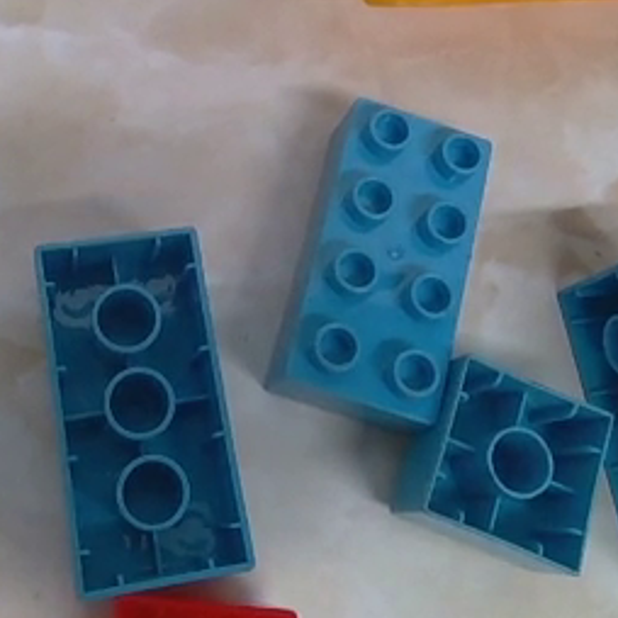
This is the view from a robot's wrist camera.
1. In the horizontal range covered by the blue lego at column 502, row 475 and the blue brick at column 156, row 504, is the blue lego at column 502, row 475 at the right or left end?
right
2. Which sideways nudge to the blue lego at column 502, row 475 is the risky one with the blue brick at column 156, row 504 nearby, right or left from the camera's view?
left
